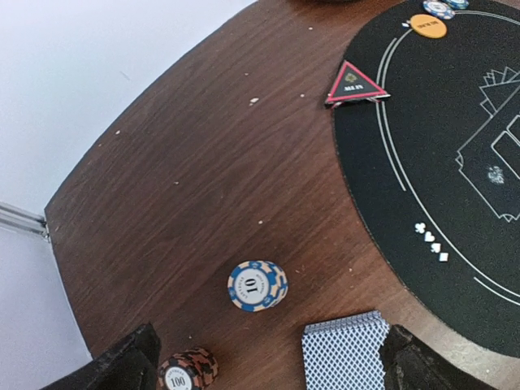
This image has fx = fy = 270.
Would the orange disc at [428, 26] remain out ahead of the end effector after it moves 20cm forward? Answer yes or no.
yes

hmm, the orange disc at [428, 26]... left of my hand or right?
right

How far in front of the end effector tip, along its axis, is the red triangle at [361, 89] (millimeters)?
211mm

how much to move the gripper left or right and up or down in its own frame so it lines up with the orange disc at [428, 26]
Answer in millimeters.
203mm to the right, 186mm up

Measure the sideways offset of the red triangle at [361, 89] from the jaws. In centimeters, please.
9.2cm to the right

